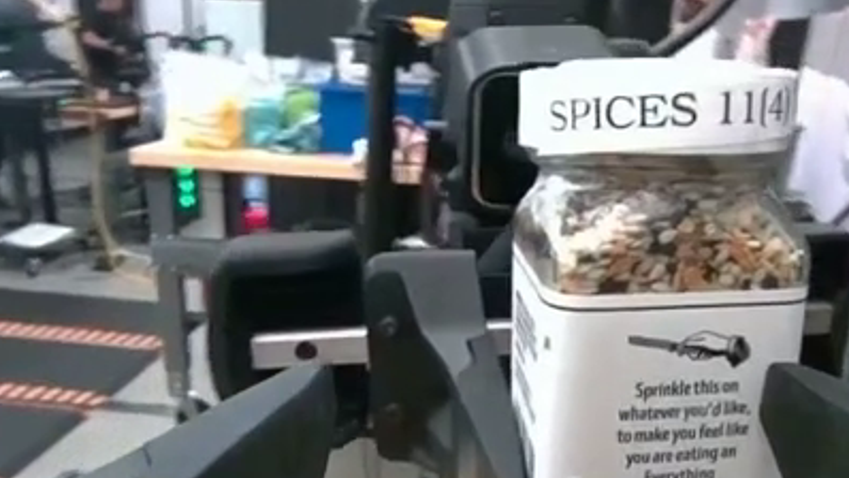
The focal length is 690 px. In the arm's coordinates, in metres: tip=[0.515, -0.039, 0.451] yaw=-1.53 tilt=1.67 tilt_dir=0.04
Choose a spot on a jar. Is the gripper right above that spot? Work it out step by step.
Jar: at (651, 383)
Spot straight below the gripper: (549, 402)
Error right in the image ≈ 0.015 m
Error up in the image ≈ -0.003 m
Image right, in the arm's axes = (cos(yaw), sin(yaw)) = (cos(-1.53), sin(-1.53)) = (0.041, -0.999)
Image up, in the arm's axes = (-sin(yaw), cos(yaw)) = (0.999, 0.041)
Move = error right × image right + error up × image up = 0.015 × (0.041, -0.999) + (-0.003) × (0.999, 0.041) = (-0.002, -0.015) m
New position = tip + move = (0.515, -0.039) + (-0.002, -0.015) = (0.513, -0.054) m
Distance to move = √((-0.002)² + (-0.015)²) = 0.015 m
Lined up (within 0.02 m)? 0.015 < 0.02, so yes
